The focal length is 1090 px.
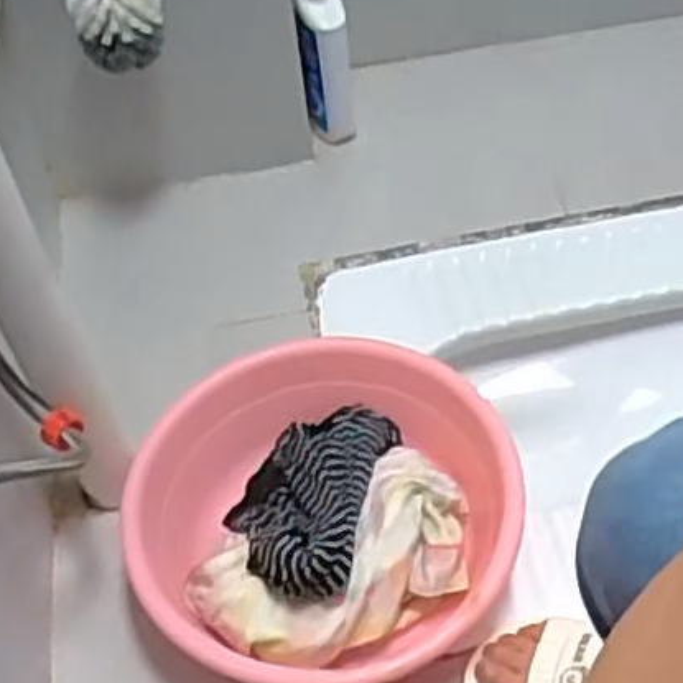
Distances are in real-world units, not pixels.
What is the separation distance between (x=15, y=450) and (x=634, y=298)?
59.2cm

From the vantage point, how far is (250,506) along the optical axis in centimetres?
86.1

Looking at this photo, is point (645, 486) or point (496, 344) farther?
point (496, 344)

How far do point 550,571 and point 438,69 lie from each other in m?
0.631

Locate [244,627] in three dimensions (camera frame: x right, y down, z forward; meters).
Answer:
(-0.070, 0.207, 0.786)

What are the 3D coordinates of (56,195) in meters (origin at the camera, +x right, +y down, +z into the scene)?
(-0.292, -0.150, 1.131)

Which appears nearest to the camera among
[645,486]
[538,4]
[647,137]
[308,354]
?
[645,486]

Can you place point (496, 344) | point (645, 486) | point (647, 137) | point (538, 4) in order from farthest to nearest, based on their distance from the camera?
point (647, 137), point (538, 4), point (496, 344), point (645, 486)

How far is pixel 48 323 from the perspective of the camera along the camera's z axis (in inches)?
32.21

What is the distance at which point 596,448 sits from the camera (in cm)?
109.9

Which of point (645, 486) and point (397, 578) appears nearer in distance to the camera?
point (645, 486)

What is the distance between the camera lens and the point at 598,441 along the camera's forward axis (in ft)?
3.605

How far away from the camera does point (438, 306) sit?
105.1 cm

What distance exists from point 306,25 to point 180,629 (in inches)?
24.62

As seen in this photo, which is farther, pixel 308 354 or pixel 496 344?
pixel 496 344

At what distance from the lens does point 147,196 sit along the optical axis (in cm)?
117.4

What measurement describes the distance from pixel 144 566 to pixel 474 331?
0.398 metres

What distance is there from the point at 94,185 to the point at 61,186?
3.4cm

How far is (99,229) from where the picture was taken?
3.852 ft

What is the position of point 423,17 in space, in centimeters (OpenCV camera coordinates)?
(9.6, -37.6, 126.4)

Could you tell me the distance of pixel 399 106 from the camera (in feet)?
4.023

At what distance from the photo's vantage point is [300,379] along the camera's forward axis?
36.02 inches
